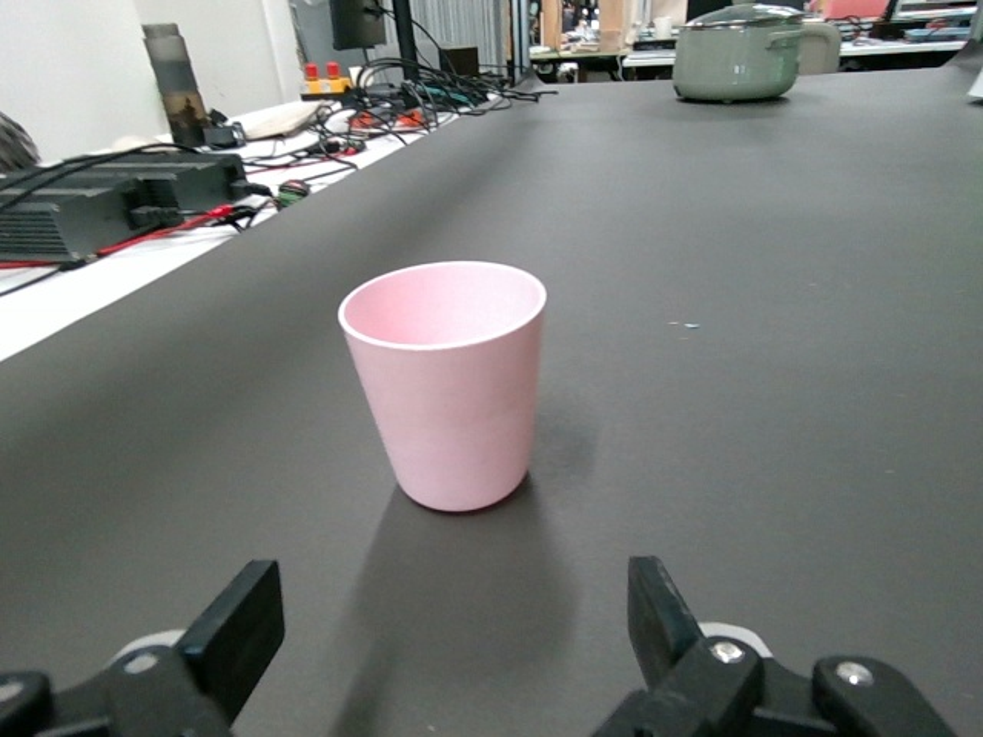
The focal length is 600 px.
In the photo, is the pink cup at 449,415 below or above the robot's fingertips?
above
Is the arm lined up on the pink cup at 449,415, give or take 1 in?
no
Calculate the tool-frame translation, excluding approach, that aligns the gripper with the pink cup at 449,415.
0.6 cm left, then 4.5 cm up
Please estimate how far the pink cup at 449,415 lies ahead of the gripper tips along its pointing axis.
about 4.5 cm
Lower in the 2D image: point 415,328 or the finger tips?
the finger tips
